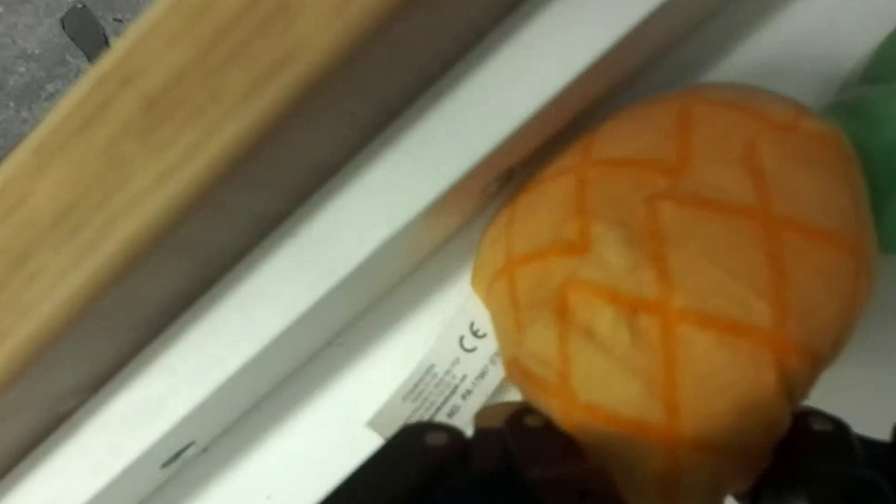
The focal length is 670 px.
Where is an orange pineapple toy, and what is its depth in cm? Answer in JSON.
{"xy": [691, 266], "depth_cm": 11.3}
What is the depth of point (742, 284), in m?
0.11
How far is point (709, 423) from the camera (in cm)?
11.2
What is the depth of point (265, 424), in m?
0.20
